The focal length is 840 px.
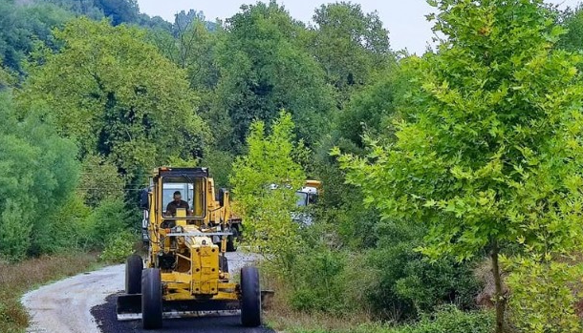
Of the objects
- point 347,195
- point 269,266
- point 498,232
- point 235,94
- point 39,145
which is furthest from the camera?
point 235,94

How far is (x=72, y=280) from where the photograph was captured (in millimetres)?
29317

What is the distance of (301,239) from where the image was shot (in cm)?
2430

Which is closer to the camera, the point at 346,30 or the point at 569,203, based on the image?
the point at 569,203

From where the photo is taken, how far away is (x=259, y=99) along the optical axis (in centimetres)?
5927

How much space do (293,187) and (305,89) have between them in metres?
32.1

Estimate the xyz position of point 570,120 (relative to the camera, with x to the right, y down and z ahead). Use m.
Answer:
(3.18, -0.52, 9.58)

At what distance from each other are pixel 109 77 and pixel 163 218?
3219 centimetres

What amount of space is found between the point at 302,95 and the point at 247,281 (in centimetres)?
4332

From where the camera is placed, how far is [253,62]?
2361 inches

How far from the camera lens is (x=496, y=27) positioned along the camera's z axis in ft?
33.6

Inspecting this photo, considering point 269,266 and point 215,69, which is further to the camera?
point 215,69

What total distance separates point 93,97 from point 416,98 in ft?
136

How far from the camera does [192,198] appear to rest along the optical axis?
20.0 m

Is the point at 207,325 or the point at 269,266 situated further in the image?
the point at 269,266

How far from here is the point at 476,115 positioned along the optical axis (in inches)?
397

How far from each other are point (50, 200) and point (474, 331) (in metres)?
25.4

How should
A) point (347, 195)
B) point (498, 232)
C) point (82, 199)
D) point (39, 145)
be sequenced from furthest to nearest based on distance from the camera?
point (82, 199) → point (39, 145) → point (347, 195) → point (498, 232)

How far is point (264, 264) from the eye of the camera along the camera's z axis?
24.5m

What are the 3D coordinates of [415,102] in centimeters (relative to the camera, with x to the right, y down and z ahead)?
(168, -87, 1140)

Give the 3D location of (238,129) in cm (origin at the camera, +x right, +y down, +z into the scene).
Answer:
(-376, -264, 5922)

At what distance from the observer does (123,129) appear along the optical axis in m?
50.3

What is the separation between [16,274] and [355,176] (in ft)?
64.8
